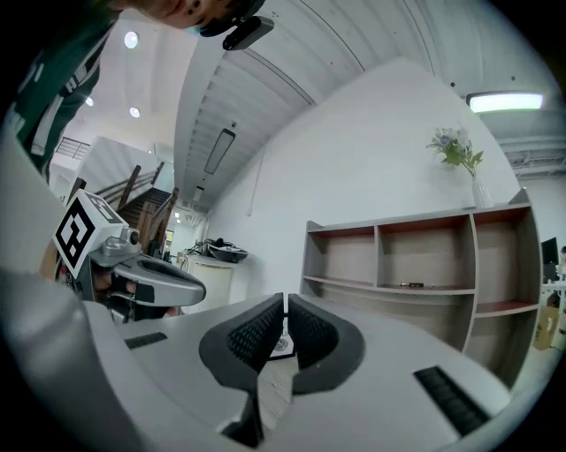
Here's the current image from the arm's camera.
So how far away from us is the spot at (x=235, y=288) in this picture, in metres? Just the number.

1.368

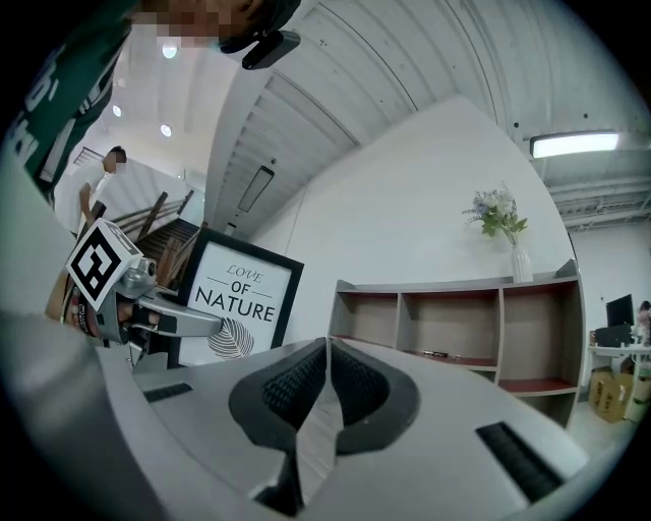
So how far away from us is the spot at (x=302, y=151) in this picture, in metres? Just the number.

1.656

